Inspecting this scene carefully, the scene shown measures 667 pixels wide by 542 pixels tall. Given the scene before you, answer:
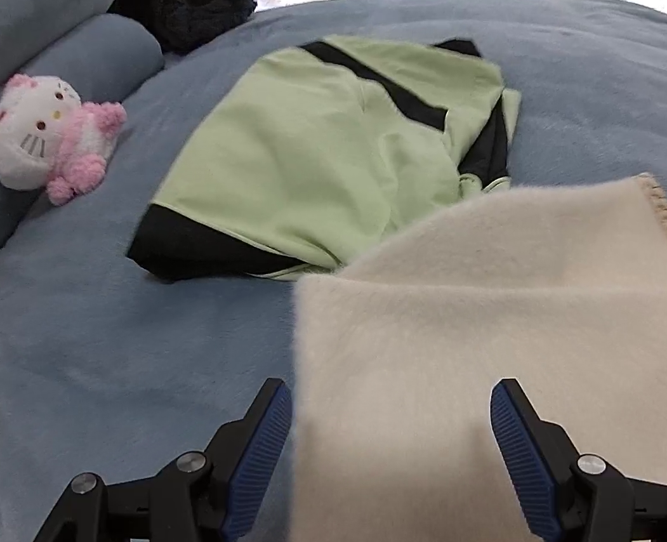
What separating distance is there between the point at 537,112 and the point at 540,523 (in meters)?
0.368

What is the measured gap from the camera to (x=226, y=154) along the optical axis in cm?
30.1

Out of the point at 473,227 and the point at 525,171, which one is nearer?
the point at 473,227

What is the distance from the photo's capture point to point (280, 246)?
245mm

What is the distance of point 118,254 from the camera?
32.0 cm

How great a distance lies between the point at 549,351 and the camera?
16.6 centimetres

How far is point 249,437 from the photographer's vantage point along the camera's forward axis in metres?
0.087

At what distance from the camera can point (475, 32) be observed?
1.602 feet

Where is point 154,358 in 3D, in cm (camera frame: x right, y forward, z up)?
(-12.0, 23.6, -5.5)

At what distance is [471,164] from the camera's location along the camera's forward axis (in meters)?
0.252

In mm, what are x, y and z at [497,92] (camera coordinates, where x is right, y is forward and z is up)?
(142, 305, 163)

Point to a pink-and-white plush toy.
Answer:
[46,138]

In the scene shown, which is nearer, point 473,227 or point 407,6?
point 473,227

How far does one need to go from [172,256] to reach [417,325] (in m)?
0.176

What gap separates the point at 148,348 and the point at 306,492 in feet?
0.515

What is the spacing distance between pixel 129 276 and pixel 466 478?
28.6cm

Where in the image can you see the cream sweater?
[579, 341]

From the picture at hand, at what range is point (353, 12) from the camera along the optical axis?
691 millimetres

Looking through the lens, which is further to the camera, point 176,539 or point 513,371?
point 513,371
